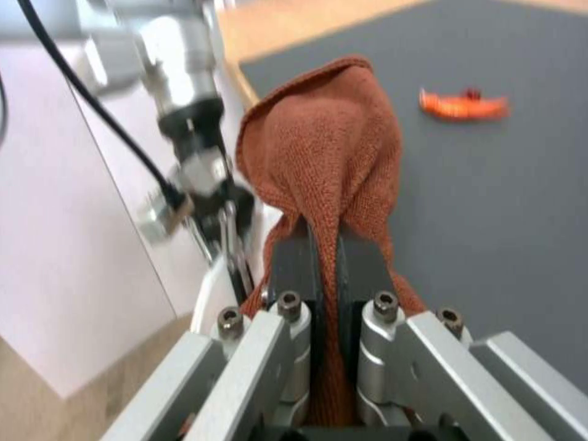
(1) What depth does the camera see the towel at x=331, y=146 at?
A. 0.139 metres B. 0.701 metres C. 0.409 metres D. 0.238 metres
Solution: A
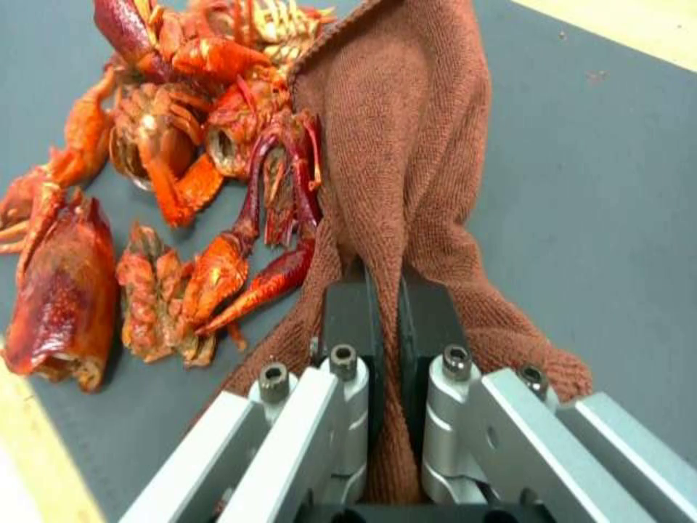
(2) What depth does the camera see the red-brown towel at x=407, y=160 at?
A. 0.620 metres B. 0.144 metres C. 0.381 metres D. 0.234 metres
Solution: B
